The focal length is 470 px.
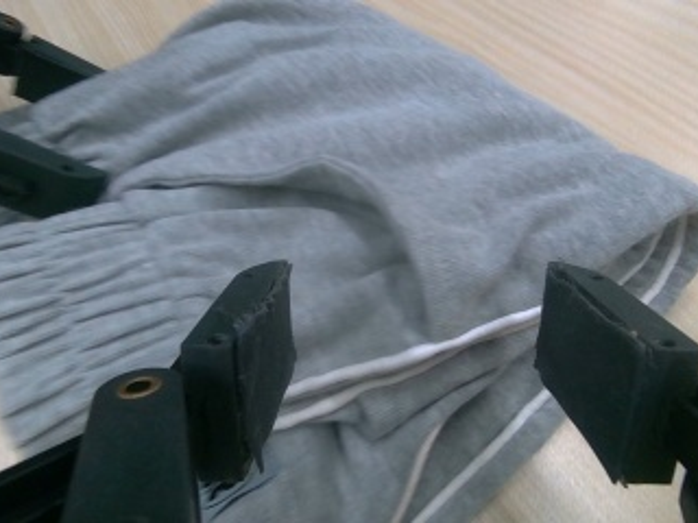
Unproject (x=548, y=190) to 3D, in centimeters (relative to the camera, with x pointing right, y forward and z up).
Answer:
(6.4, 14.9, 2.3)

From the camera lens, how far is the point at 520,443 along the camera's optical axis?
0.363 feet

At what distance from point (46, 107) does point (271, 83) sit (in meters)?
0.088

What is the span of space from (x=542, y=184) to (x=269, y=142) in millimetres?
93

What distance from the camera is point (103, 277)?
13.5 centimetres

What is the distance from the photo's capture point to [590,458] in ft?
0.404

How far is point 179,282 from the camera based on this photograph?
0.138m

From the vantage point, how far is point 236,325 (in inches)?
2.80

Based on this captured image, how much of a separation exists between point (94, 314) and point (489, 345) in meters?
0.104

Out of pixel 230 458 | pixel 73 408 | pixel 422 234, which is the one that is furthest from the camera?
pixel 422 234

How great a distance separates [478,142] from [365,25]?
0.083 meters

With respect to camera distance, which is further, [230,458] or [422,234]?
[422,234]

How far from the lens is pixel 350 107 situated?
17.2 centimetres

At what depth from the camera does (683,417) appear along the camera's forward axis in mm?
64

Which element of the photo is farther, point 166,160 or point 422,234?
point 166,160

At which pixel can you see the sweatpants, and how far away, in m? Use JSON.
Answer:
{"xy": [402, 251], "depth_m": 0.137}

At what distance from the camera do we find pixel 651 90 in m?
0.190

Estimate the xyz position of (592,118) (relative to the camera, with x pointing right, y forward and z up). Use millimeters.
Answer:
(98, 186, 58)
